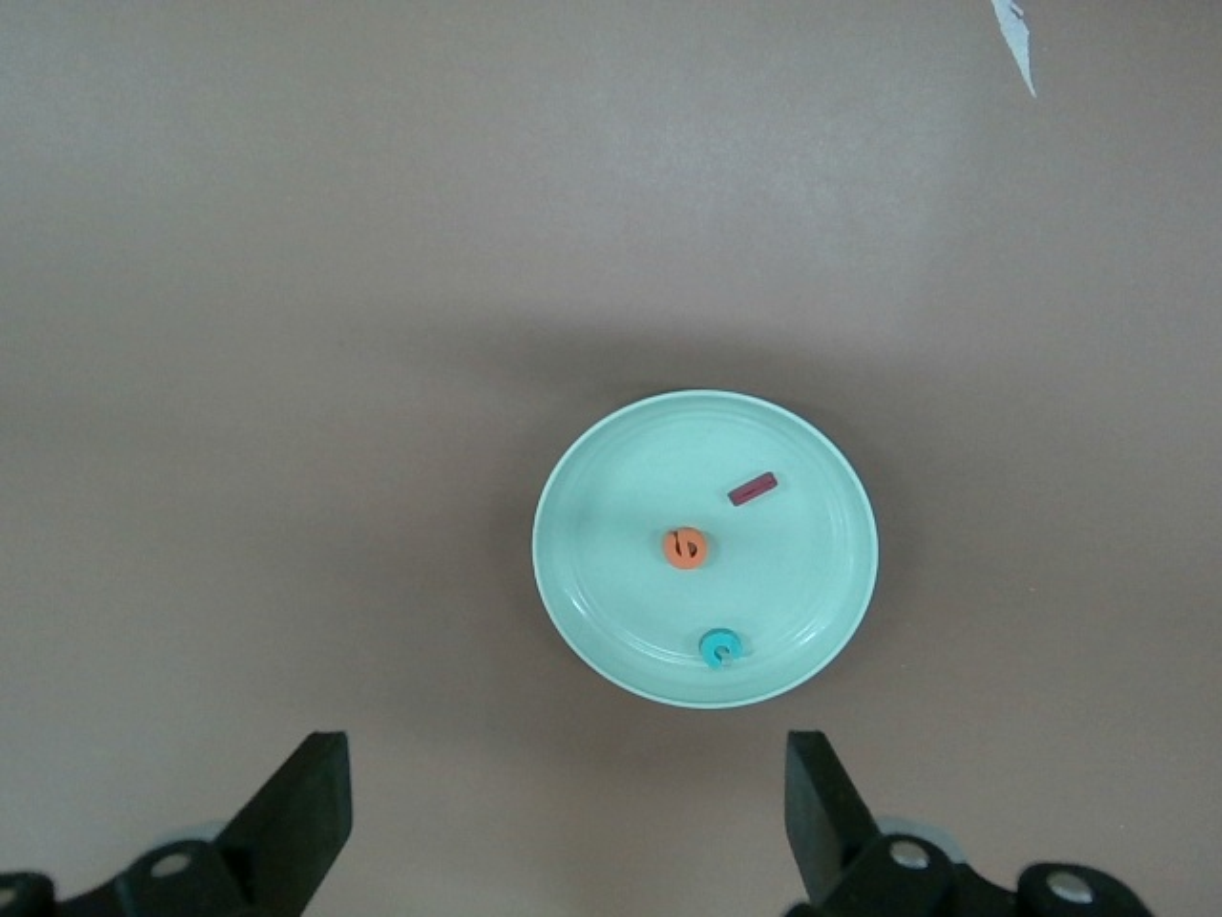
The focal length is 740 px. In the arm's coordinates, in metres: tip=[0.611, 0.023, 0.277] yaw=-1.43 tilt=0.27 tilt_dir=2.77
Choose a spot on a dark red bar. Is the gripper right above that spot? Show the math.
Dark red bar: at (766, 482)
Spot straight below the gripper: (661, 425)
Gap right in the picture ≈ 0.061 m
Gap up in the picture ≈ -0.033 m
Picture right, in the arm's axes = (cos(yaw), sin(yaw)) = (cos(-1.43), sin(-1.43)) = (0.140, -0.990)
Picture up, in the arm's axes = (-sin(yaw), cos(yaw)) = (0.990, 0.140)
Move = gap right × picture right + gap up × picture up = 0.061 × (0.140, -0.990) + (-0.033) × (0.990, 0.140) = (-0.024, -0.065) m
Target = tip + move = (0.611, 0.023) + (-0.024, -0.065) = (0.587, -0.042) m
Distance to move = √((-0.024)² + (-0.065)²) = 0.069 m
Lined up (within 0.02 m)? 0.069 ≥ 0.02, so no
